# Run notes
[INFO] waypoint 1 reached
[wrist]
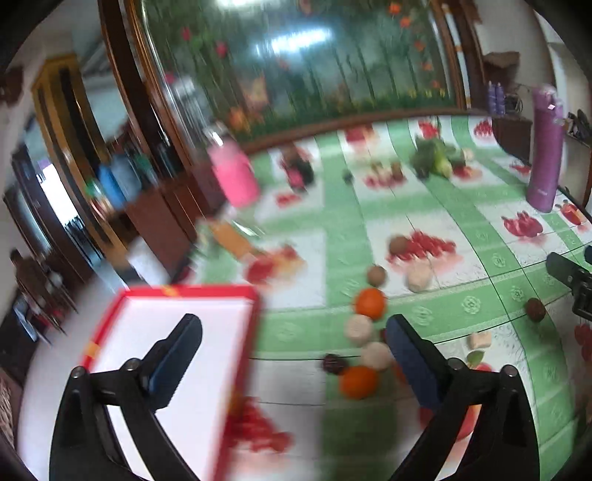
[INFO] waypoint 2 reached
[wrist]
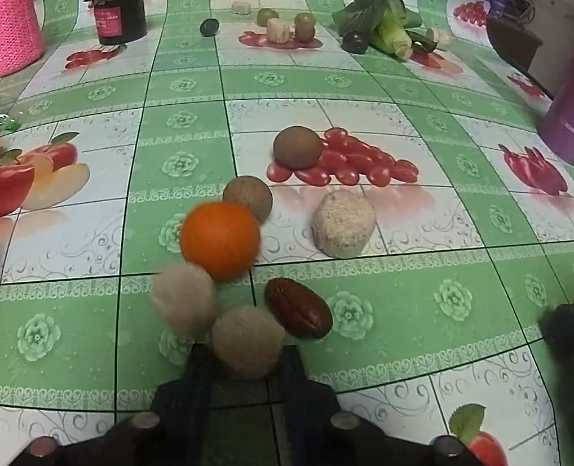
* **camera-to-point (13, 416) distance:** 9.1 cm.
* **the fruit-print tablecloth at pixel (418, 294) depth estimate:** 15.3 cm.
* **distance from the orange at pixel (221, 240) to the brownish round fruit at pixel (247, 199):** 2.9 cm.
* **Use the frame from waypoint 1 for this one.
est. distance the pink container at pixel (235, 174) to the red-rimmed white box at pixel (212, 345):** 34.9 cm.
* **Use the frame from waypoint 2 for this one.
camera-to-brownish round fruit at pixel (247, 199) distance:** 14.9 cm.
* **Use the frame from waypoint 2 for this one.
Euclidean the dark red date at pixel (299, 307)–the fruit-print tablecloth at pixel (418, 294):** 6.1 cm.
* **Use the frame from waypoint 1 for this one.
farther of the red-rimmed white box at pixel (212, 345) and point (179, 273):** Point (179, 273).
